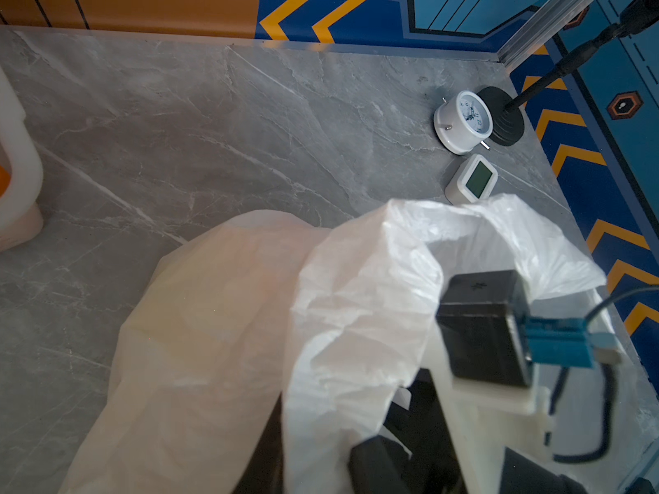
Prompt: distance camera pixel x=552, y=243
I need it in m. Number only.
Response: 0.122

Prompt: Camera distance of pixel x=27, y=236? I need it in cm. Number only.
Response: 22.0

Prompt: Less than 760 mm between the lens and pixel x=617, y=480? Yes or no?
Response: Yes.

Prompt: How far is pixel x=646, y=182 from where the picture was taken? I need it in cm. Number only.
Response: 52.6

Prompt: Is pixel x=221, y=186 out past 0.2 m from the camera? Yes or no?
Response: Yes.

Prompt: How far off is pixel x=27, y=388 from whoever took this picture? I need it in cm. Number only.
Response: 21.3

